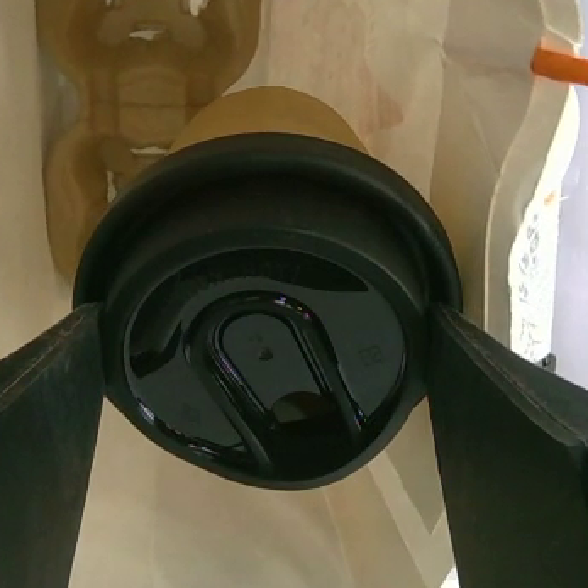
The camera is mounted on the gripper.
the black lid at (x=266, y=271) depth estimate: 13.3 cm
